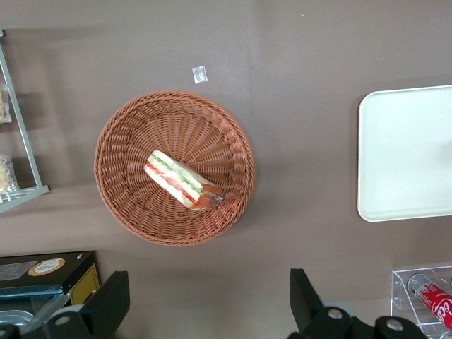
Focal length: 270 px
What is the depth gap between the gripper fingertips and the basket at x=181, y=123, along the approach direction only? 380 millimeters
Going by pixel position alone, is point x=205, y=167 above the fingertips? Yes
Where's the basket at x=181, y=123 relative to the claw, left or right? Left
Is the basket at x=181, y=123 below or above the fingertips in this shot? Above
